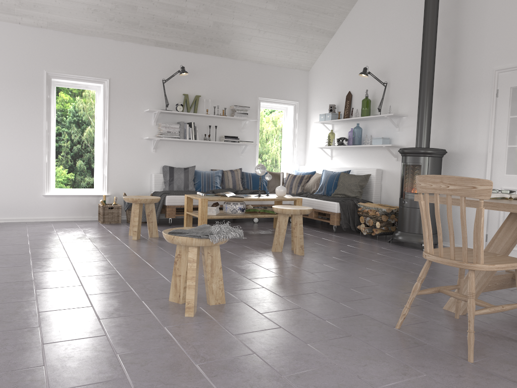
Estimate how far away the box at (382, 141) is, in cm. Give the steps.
Opposite edges: (371, 141), (390, 140)
Physical size ≈ 26.1 cm
Size in the image = √((390 − 371)² + (141 − 140)²) = 19 px
Focal length ≈ 450 px
Depth = focal length × physical size ÷ size in the image = 450 × 26.1 ÷ 19 = 618.2 cm
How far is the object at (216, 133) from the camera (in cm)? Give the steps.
Opposite edges: (215, 125), (215, 141)
Physical size ≈ 25.6 cm
Size in the image = 141 − 125 = 16 px
Depth = focal length × physical size ÷ size in the image = 450 × 25.6 ÷ 16 = 720.0 cm
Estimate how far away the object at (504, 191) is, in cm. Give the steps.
Opposite edges: (492, 190), (516, 192)
Physical size ≈ 17.5 cm
Size in the image = √((516 − 492)² + (192 − 190)²) = 24 px
Depth = focal length × physical size ÷ size in the image = 450 × 17.5 ÷ 24 = 328.1 cm
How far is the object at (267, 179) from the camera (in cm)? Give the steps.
Opposite edges: (268, 171), (268, 194)
Physical size ≈ 30.7 cm
Size in the image = 194 − 171 = 23 px
Depth = focal length × physical size ÷ size in the image = 450 × 30.7 ÷ 23 = 600.7 cm
